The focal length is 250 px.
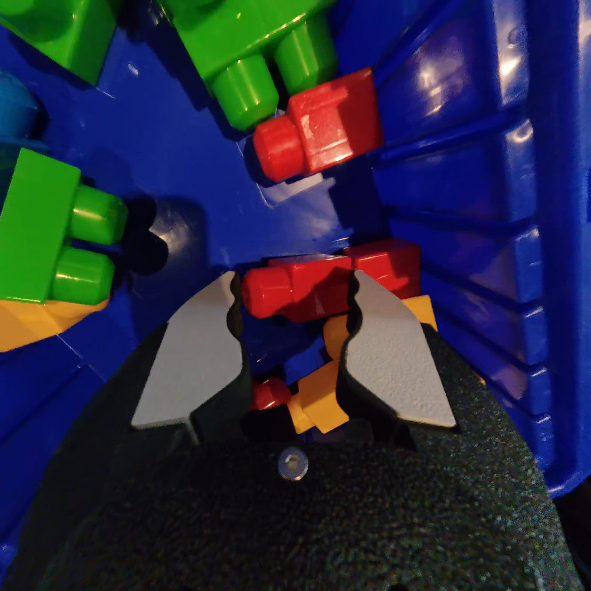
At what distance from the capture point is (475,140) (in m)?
0.078

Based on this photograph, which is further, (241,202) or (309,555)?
(241,202)

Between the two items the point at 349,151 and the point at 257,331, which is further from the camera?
the point at 257,331

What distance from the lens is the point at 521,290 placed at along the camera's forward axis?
0.291 ft

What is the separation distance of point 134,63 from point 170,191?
0.058 metres

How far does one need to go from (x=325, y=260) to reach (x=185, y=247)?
8.9 centimetres

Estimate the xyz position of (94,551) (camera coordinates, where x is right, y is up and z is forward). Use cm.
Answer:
(-3.1, -4.0, 3.8)

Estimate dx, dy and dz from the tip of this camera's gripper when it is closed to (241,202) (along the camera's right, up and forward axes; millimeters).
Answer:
(-31, 49, -3)

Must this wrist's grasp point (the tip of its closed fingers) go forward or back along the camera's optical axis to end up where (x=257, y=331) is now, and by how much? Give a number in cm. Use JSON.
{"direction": "forward", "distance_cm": 3.4}

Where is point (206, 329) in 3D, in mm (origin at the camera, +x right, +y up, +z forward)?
(-34, -13, 93)

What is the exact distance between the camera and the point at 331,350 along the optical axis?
5.91 inches

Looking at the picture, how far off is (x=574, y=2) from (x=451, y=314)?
0.120 metres

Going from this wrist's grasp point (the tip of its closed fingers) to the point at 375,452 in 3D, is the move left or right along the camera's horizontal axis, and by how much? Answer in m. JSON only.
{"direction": "right", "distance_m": 0.018}

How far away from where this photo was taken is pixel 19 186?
4.02 inches

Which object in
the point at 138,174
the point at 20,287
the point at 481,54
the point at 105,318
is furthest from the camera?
the point at 105,318

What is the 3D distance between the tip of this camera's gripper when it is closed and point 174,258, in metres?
0.078

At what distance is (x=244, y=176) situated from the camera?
14.5 cm

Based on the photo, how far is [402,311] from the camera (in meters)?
0.105

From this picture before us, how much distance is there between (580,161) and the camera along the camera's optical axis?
0.064 meters

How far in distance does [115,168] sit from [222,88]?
0.247ft

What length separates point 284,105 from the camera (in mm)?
134

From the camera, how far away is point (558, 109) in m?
0.061

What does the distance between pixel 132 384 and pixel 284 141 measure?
0.114 m

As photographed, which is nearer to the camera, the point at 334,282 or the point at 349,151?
the point at 349,151

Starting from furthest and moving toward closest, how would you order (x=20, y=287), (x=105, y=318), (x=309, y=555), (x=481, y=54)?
1. (x=105, y=318)
2. (x=20, y=287)
3. (x=481, y=54)
4. (x=309, y=555)

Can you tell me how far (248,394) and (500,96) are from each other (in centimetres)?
11.1

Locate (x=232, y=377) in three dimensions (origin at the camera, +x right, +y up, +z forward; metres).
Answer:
(-0.019, -0.024, 0.073)
